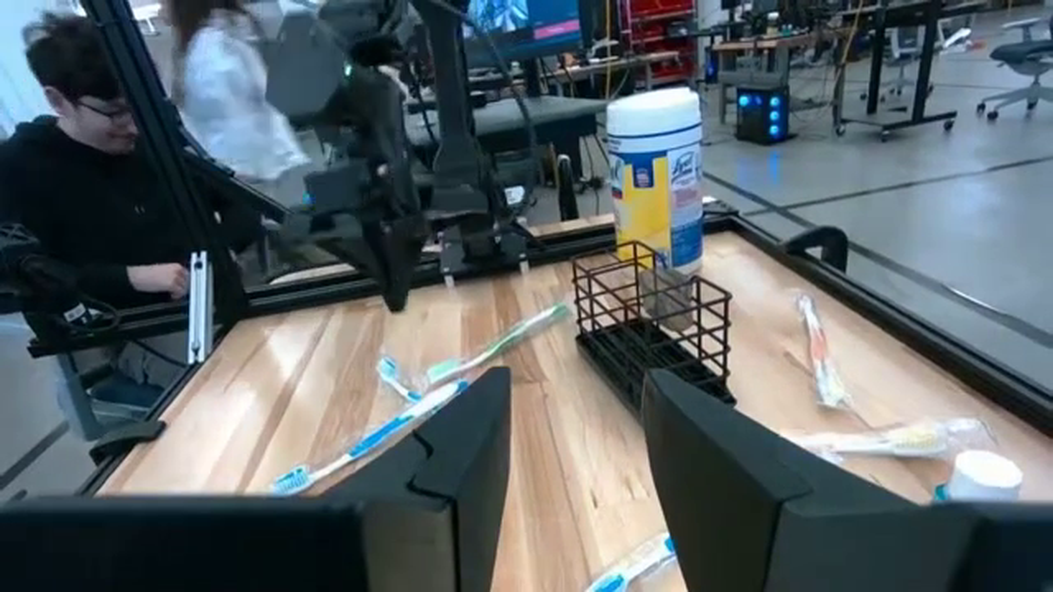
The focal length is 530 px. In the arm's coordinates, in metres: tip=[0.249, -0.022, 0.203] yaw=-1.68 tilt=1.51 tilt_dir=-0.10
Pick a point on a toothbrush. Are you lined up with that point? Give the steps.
Toothbrush: at (298, 479)
Where the gripper would land if lowered straight down: below the image
Gap right in the image: about -0.231 m
Gap up in the image: about 0.237 m
Image right, in the arm's axes = (cos(yaw), sin(yaw)) = (cos(-1.68), sin(-1.68)) = (-0.109, -0.994)
Image up, in the arm's axes = (-sin(yaw), cos(yaw)) = (0.994, -0.109)
Move = gap right * image right + gap up * image up = -0.231 * (-0.109, -0.994) + 0.237 * (0.994, -0.109) = (0.261, 0.204) m
Goal = tip + move = (0.249, -0.022) + (0.261, 0.204) = (0.510, 0.182) m
Length of the move = sqrt(0.261^2 + 0.204^2) = 0.331 m
Lined up (within 0.02 m)? 0.331 >= 0.02, so no
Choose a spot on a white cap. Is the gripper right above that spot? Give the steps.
White cap: at (989, 476)
Where the gripper would land if lowered straight down: below the image
Gap right in the image: about 0.175 m
Gap up in the image: about 0.090 m
Image right, in the arm's axes = (cos(yaw), sin(yaw)) = (cos(-1.68), sin(-1.68)) = (-0.109, -0.994)
Image up, in the arm's axes = (-sin(yaw), cos(yaw)) = (0.994, -0.109)
Move = gap right * image right + gap up * image up = 0.175 * (-0.109, -0.994) + 0.090 * (0.994, -0.109) = (0.070, -0.184) m
Goal = tip + move = (0.249, -0.022) + (0.070, -0.184) = (0.319, -0.206) m
Length of the move = sqrt(0.070^2 + (-0.184)^2) = 0.197 m
Lined up (within 0.02 m)? 0.197 >= 0.02, so no
